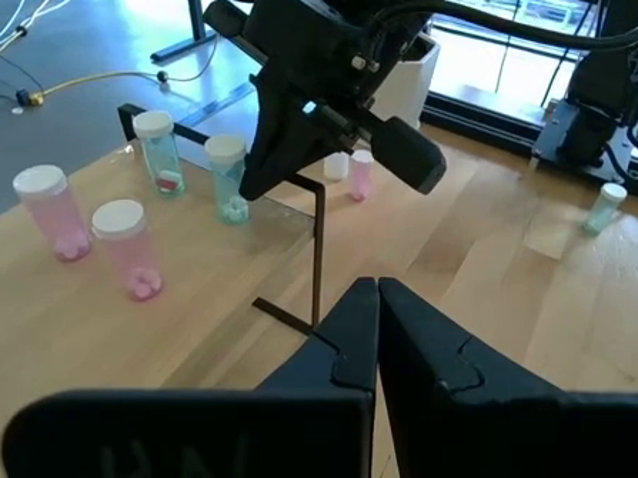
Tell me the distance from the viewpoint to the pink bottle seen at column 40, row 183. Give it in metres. 0.272 m
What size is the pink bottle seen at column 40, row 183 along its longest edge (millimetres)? 65 mm
